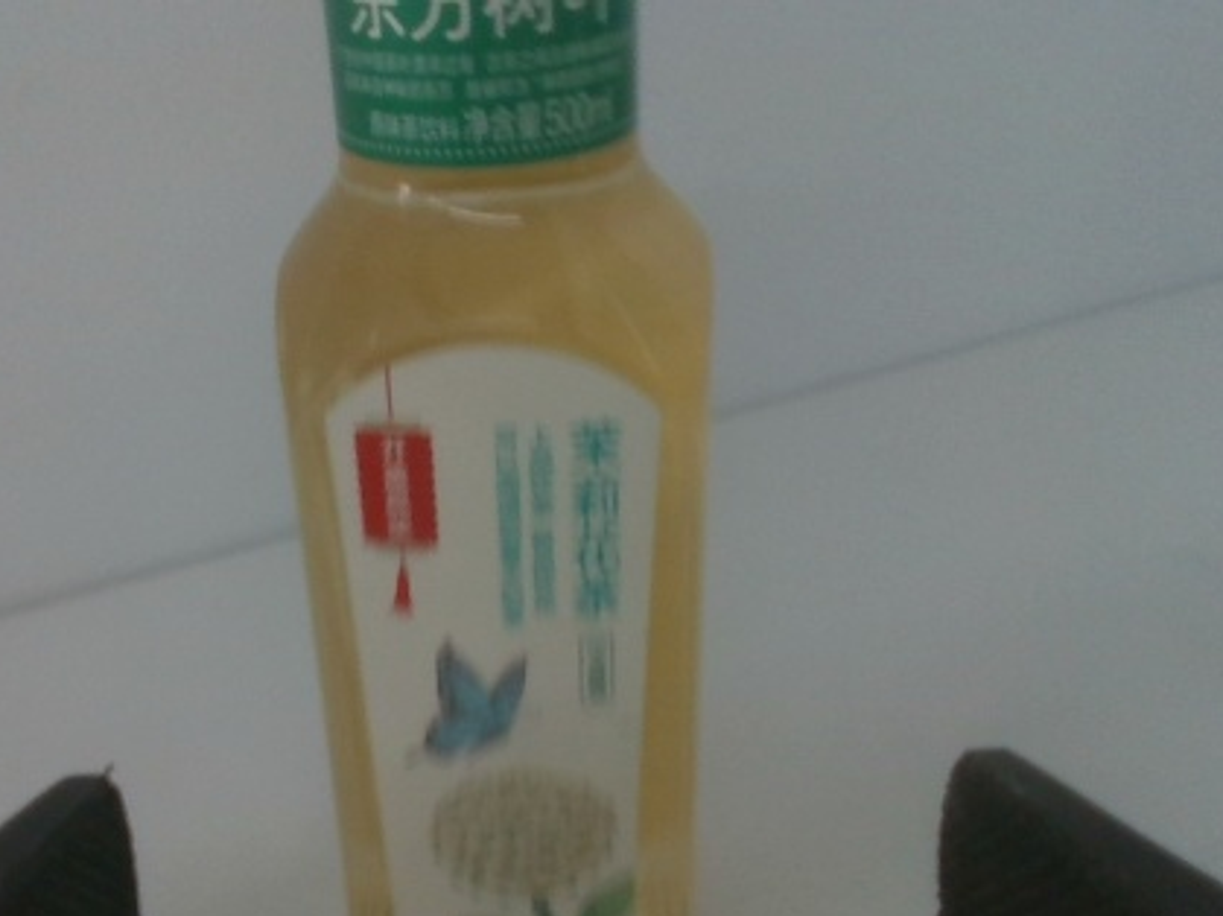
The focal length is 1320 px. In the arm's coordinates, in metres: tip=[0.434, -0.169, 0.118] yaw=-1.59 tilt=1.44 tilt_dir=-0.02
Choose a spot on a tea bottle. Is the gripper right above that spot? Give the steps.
Tea bottle: pixel (503, 555)
Spot straight below the gripper: below the image
Offset right in the image ≈ -0.003 m
Offset up in the image ≈ 0.064 m
Image right, in the arm's axes = (cos(yaw), sin(yaw)) = (cos(-1.59), sin(-1.59)) = (-0.019, -1.000)
Image up, in the arm's axes = (-sin(yaw), cos(yaw)) = (1.000, -0.019)
Move = offset right × image right + offset up × image up = -0.003 × (-0.019, -1.000) + 0.064 × (1.000, -0.019) = (0.064, 0.002) m
Goal = tip + move = (0.434, -0.169) + (0.064, 0.002) = (0.498, -0.167) m
Length of the move = √(0.064² + 0.002²) = 0.064 m
Lined up (within 0.02 m)? 0.064 ≥ 0.02, so no
